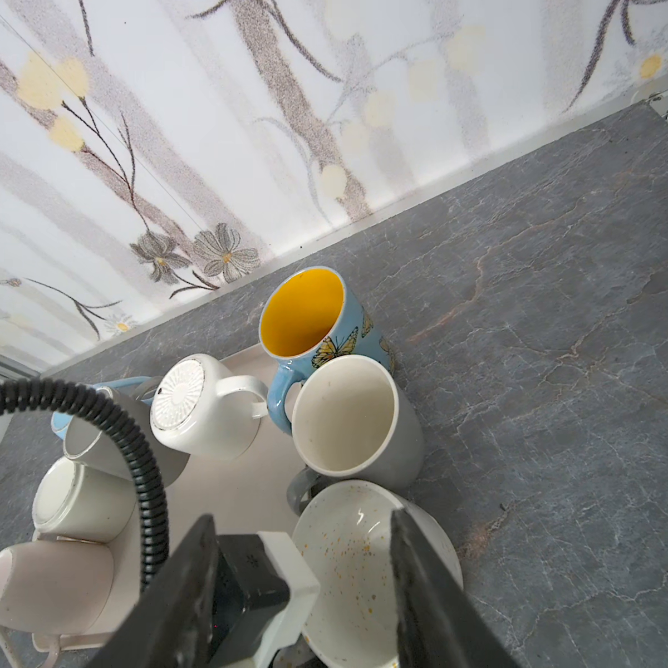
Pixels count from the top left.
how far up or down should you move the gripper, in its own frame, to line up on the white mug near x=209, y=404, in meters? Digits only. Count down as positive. 0.142
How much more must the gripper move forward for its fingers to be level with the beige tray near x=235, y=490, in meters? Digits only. 0.219
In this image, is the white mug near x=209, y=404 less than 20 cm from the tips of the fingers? No.
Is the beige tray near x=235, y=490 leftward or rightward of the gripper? left
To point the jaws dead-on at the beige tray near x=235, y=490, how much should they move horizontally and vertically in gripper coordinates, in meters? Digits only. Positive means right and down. -0.067, 0.242
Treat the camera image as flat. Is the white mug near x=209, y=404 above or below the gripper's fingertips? Above.
